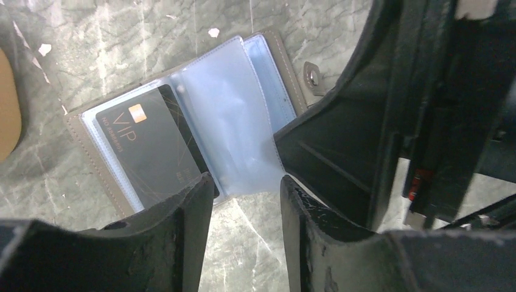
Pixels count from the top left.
How far is it, along the gripper's heading, from the fingertips to the card holder near (243, 115), in millimetres?
50

Tell me the sideways offset of the card holder near (243, 115) relative to the end effector. (in millimetres)
4 to the left

